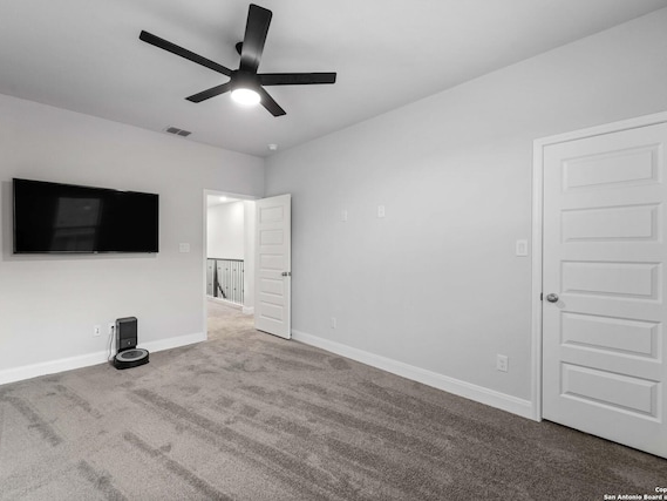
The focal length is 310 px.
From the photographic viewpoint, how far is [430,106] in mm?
3076

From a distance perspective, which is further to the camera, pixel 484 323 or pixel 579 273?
pixel 484 323

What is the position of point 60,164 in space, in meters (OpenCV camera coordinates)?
(-2.91, -0.91, 3.30)

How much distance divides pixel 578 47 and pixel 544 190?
102cm

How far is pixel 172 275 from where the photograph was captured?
13.6ft

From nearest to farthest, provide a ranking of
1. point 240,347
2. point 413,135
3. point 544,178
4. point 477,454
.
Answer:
point 477,454 < point 544,178 < point 413,135 < point 240,347

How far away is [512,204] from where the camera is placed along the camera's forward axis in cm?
258

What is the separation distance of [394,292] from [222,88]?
8.08 ft

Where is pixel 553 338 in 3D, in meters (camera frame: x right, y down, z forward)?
(1.67, 0.67, 2.39)

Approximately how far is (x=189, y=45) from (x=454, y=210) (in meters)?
2.55

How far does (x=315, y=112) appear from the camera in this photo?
3.39 meters

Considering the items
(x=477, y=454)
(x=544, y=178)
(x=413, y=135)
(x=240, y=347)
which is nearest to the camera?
(x=477, y=454)

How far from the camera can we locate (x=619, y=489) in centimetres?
176

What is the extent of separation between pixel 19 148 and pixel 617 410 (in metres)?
5.55

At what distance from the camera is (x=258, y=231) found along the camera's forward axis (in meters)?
4.99

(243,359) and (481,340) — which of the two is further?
(243,359)

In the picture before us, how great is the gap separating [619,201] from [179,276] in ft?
15.0

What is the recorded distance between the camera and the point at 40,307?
10.4ft

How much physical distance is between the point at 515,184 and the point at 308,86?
1966 mm

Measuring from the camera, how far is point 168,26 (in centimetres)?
211

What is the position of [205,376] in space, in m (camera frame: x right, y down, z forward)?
(-1.32, 1.30, 3.21)

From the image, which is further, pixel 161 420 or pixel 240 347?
pixel 240 347

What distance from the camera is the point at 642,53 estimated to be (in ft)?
6.74
